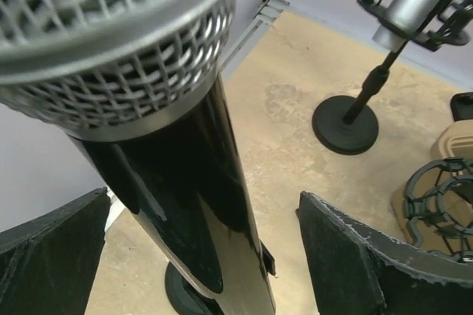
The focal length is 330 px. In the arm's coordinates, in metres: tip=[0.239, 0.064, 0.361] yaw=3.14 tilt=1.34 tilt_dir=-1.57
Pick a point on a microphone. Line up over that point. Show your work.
Microphone: pixel (26, 22)
Going straight down, the gripper lands at: (204, 198)
Offset right in the picture ≈ -0.024 m
Offset up in the picture ≈ -0.008 m (measured in the arm's xy plane; from this camera angle, the point appears above the landing spot)
Picture right, in the arm's axes = (cos(yaw), sin(yaw)) = (cos(3.14), sin(3.14)) = (-1.000, 0.002)
Picture up, in the arm's axes = (-sin(yaw), cos(yaw)) = (-0.002, -1.000)
Move = offset right × picture right + offset up × picture up = -0.024 × (-1.000, 0.002) + (-0.008) × (-0.002, -1.000) = (0.024, 0.008) m
Goal = tip + move = (0.239, 0.064) + (0.024, 0.008) = (0.263, 0.072) m
Length of the move = √(0.024² + 0.008²) = 0.025 m
Lined up already (within 0.02 m)? 0.025 ≥ 0.02, so no
